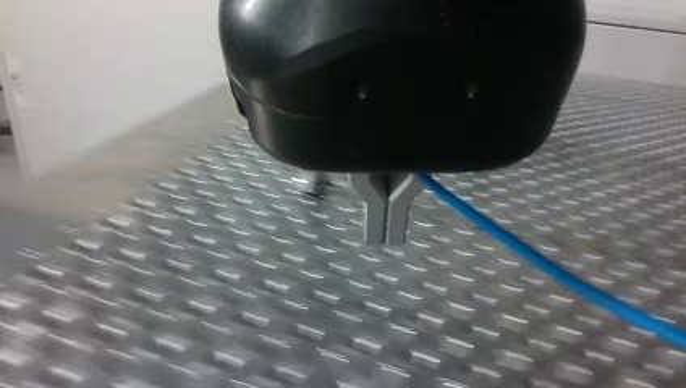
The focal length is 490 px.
Of the surface at (x=609, y=59) and the table seen at (x=201, y=309), the one in front from the camera's view is the table seen at (x=201, y=309).
From the lens, the surface at (x=144, y=52) is about 123 cm away.
The surface at (x=194, y=18) sits 117 cm from the camera.
From where the picture was taken, the surface at (x=125, y=227) is about 21 cm away.
